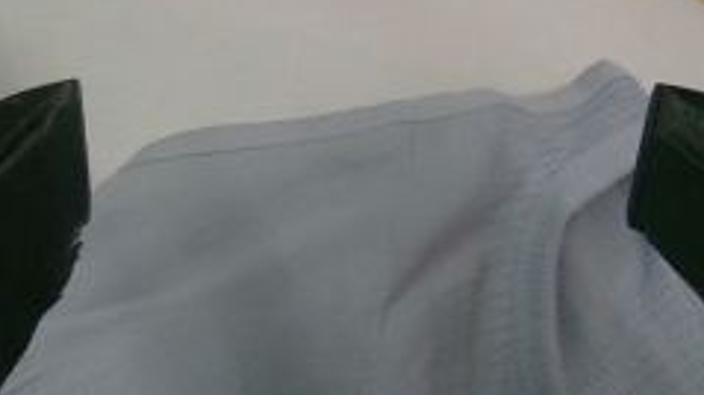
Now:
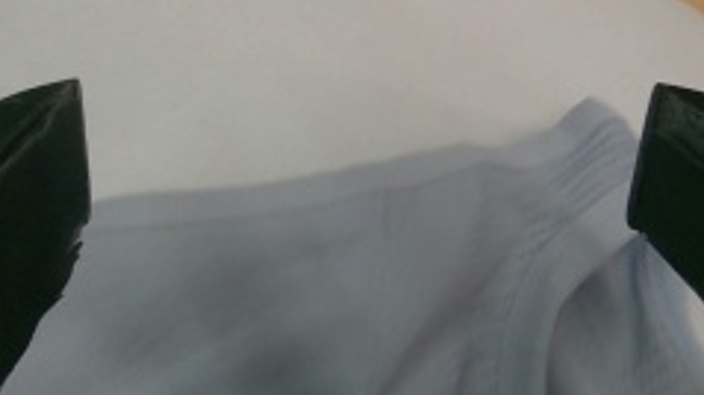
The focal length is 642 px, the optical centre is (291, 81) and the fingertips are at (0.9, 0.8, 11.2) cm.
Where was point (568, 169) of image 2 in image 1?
[580, 116]
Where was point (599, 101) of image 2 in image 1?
[611, 62]
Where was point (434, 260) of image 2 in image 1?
[455, 184]
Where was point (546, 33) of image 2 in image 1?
[552, 11]
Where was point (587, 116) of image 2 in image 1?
[599, 74]
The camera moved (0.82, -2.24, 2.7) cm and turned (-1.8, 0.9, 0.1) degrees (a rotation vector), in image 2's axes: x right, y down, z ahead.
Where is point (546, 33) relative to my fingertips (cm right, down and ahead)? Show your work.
Same point in image 1: (552, 11)
Lens distortion: small
Corrected for the turn = (552, 11) rotated by (1.8, -0.9, -0.1) degrees = (541, -9)
Disparity in y = -9 - 33 = -42 px
Pixels from centre = -9 - 81 = -90 px
Depth = (focal length · move down - pixels from centre · move ahead) / disparity = (642 · (-2.24) - (-90) · 2.7) / (-42) = (-1438.08 - (-243)) / (-42) = -1195.08 / (-42) = 28.5 cm
Right of the camera = (x - centre x) · depth / focal length = (546 - 291) · 28.5 / 642 = 11.3 cm
Down from the camera = (y - centre y) · depth / focal length = (33 - 81) · 28.5 / 642 = -2.1 cm
From the fingertips = (right, down, depth) - fingertips = (11.3, -2.1, 28.5) - (0.9, 0.8, 11.2) = (10.4, -2.9, 17.3) cm
Between the fingers? no
